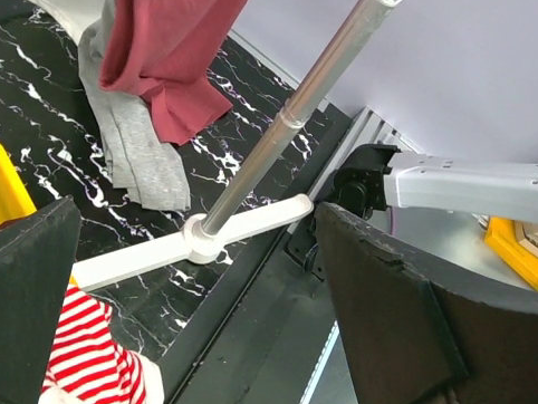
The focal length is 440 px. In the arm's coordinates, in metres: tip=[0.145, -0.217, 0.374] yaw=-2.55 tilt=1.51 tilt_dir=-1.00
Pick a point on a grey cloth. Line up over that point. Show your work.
Grey cloth: at (144, 165)
Where the gripper would land: (93, 345)
Error right in the picture ≈ 0.050 m
Error up in the picture ≈ 0.258 m
Picture right, in the arm's axes = (cos(yaw), sin(yaw)) = (cos(-2.55), sin(-2.55)) = (-0.830, -0.558)
Picture up, in the arm's axes = (-sin(yaw), cos(yaw)) = (0.558, -0.830)
Move = error right * picture right + error up * picture up = 0.050 * (-0.830, -0.558) + 0.258 * (0.558, -0.830) = (0.102, -0.242) m
Goal = tip + move = (0.145, -0.217) + (0.102, -0.242) = (0.247, -0.459) m
Length of the move = sqrt(0.102^2 + (-0.242)^2) = 0.263 m
Lined up before moving (within 0.02 m)? 0.263 >= 0.02, so no
